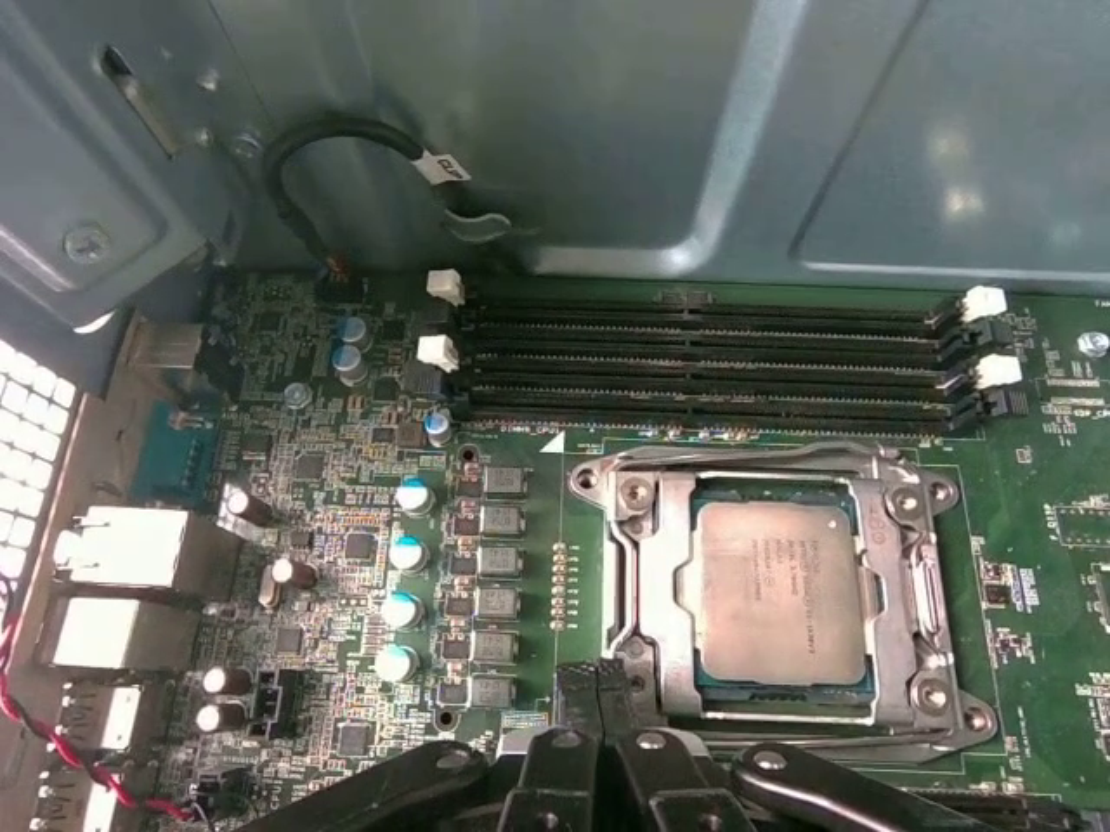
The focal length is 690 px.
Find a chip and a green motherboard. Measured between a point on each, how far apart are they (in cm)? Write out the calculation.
Chip: pixel (491, 645), depth ≈ 16.3 cm
Green motherboard: pixel (1027, 536), depth ≈ 17.8 cm
Gap in the image plane ≈ 14.1 cm
Depth gap = 17.8 - 16.3 = 1.5 cm
Straight-line distance = √(gap in the image plane² + depth gap²) = √(14.1² + 1.5²) = 14.2 cm
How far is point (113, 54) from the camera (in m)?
0.120
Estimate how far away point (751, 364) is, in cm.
19.4
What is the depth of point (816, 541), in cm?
17.0
